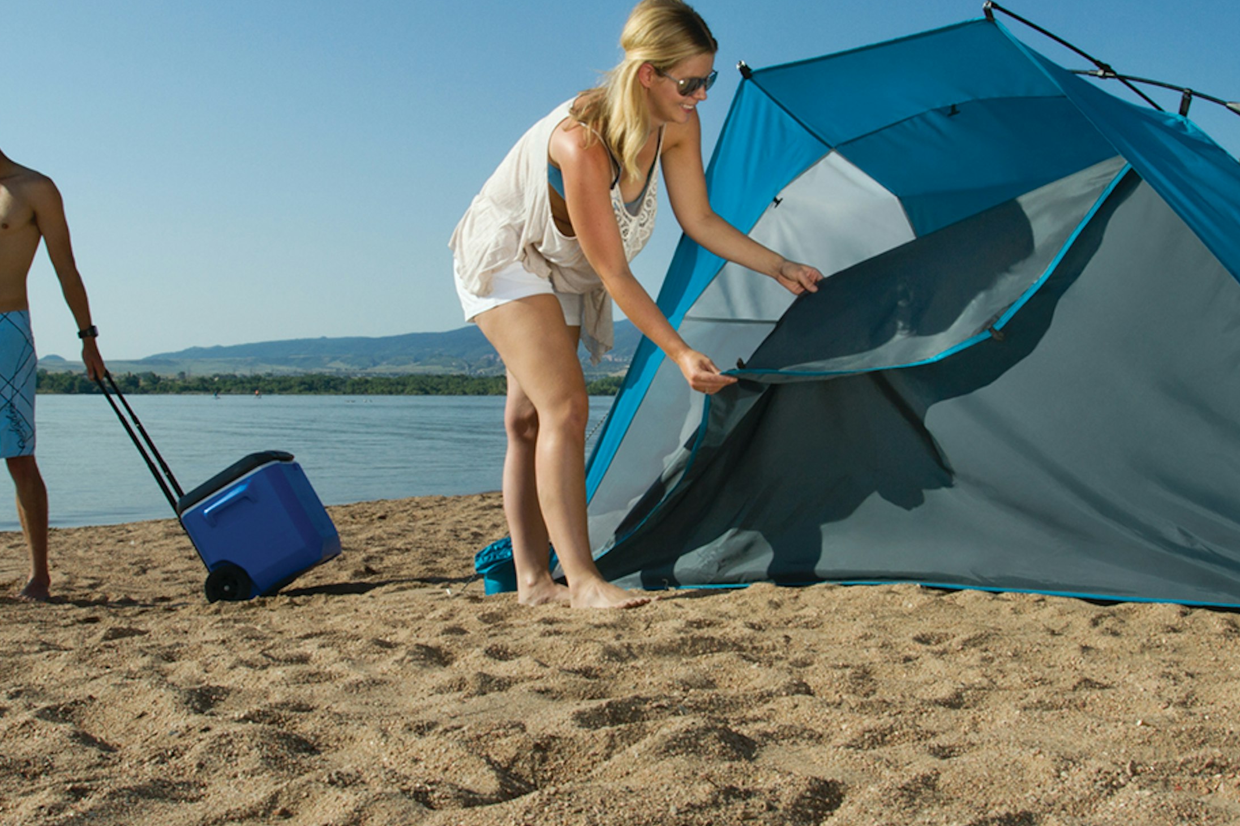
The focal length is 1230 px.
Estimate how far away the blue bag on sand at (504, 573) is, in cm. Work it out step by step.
Opposite edges: (483, 590), (555, 551)
Physical span ≈ 24.5 cm
Span in pixels = √((555 - 483)² + (590 - 551)²) = 82 px
Distance = focal length · physical span / span in pixels = 1230 · 24.5 / 82 = 367.5 cm
